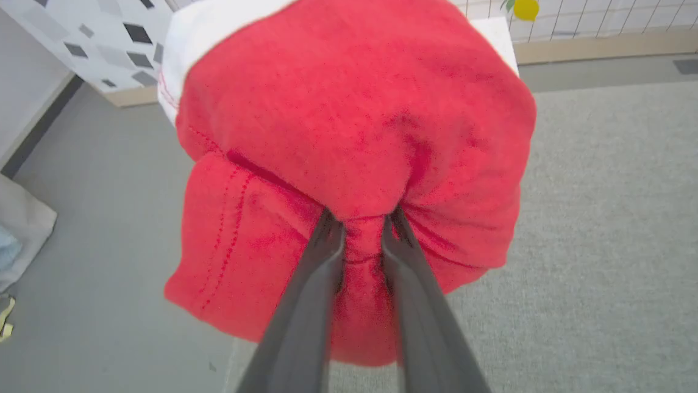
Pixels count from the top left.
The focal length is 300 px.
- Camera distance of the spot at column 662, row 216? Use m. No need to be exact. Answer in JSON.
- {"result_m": 0.19}
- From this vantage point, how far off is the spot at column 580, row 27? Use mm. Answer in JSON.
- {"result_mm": 628}
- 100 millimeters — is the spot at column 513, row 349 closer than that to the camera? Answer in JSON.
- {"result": false}
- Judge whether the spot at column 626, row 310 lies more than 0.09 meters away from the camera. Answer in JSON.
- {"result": true}
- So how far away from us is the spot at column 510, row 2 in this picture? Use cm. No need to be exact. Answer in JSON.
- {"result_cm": 60}
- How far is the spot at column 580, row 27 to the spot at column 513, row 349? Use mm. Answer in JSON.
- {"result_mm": 775}
